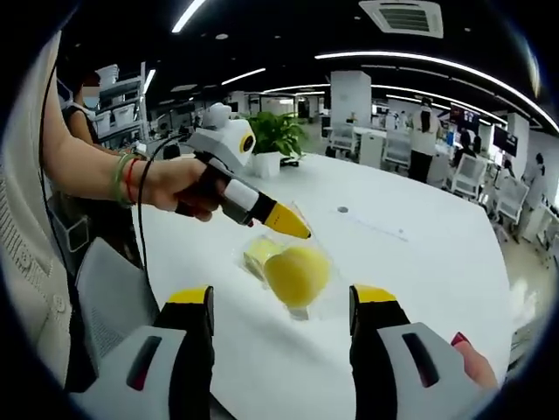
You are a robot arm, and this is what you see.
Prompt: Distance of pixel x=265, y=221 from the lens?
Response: It's roughly 186 mm from the lens.

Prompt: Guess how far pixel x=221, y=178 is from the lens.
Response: The camera is 184 mm from pixel x=221, y=178.

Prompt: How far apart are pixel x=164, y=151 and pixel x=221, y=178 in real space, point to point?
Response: Around 2693 mm.

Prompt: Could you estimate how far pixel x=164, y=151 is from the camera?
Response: About 2195 mm from the camera.

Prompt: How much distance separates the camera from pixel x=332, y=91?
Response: 4622 mm from the camera.

